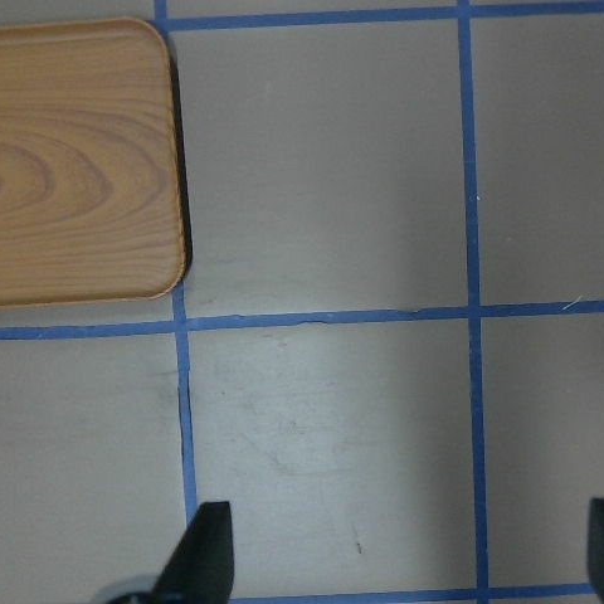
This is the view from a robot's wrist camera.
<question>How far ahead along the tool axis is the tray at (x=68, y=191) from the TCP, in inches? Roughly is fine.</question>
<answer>About 13 inches.</answer>
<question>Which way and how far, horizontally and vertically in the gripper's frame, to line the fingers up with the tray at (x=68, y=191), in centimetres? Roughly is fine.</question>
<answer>Left 25 centimetres; up 11 centimetres.</answer>
